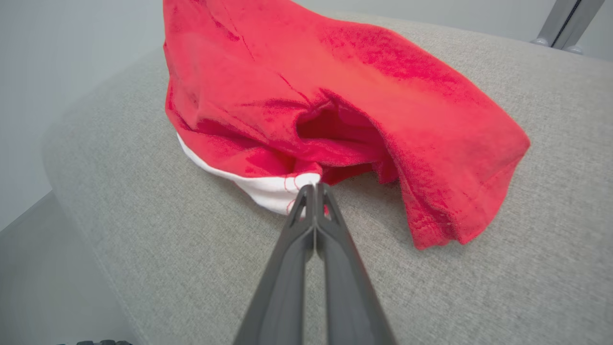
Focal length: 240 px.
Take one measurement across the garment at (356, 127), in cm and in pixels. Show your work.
Physical span ≈ 24.7 cm
Endpoints: (169, 72), (512, 174)
Apparent span = sqrt((512 - 169)^2 + (174 - 72)^2) = 358 px
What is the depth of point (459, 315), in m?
0.122
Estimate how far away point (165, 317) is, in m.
0.163
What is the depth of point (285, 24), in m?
0.184
